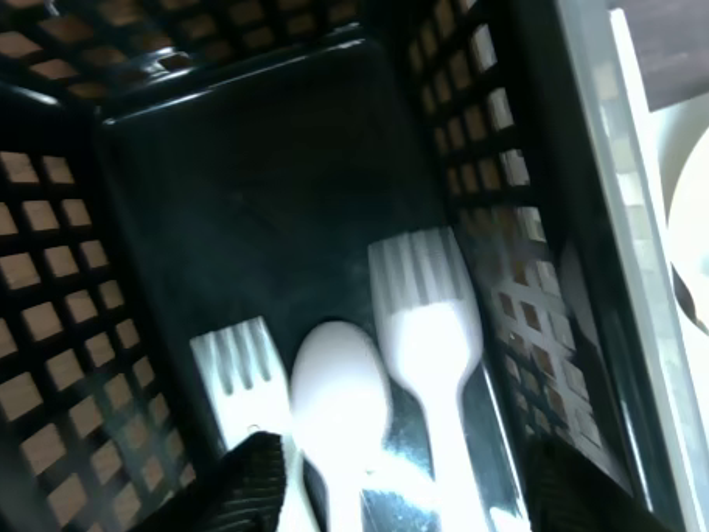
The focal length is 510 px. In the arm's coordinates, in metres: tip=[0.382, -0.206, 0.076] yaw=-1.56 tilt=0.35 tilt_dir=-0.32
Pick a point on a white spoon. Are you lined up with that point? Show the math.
White spoon: pixel (338, 375)
Where the gripper would land: (366, 355)
Offset right in the image ≈ -0.010 m
Offset up in the image ≈ -0.005 m
Image right, in the arm's axes = (cos(yaw), sin(yaw)) = (cos(-1.56), sin(-1.56)) = (0.011, -1.000)
Image up, in the arm's axes = (-sin(yaw), cos(yaw)) = (1.000, 0.011)
Move = offset right × image right + offset up × image up = -0.010 × (0.011, -1.000) + (-0.005) × (1.000, 0.011) = (-0.005, 0.010) m
Target = tip + move = (0.382, -0.206) + (-0.005, 0.010) = (0.377, -0.196) m
Length of the move = √((-0.005)² + 0.010²) = 0.011 m
Lined up (within 0.02 m)? 0.011 < 0.02, so yes
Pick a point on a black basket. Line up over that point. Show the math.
Black basket: pixel (165, 153)
Where the gripper would land: (366, 355)
Offset right in the image ≈ -0.063 m
Offset up in the image ≈ 0.065 m
Image right, in the arm's axes = (cos(yaw), sin(yaw)) = (cos(-1.56), sin(-1.56)) = (0.011, -1.000)
Image up, in the arm's axes = (-sin(yaw), cos(yaw)) = (1.000, 0.011)
Move = offset right × image right + offset up × image up = -0.063 × (0.011, -1.000) + 0.065 × (1.000, 0.011) = (0.064, 0.064) m
Target = tip + move = (0.382, -0.206) + (0.064, 0.064) = (0.446, -0.142) m
Length of the move = √(0.064² + 0.064²) = 0.091 m
Lined up before the move (within 0.02 m)? 0.091 ≥ 0.02, so no
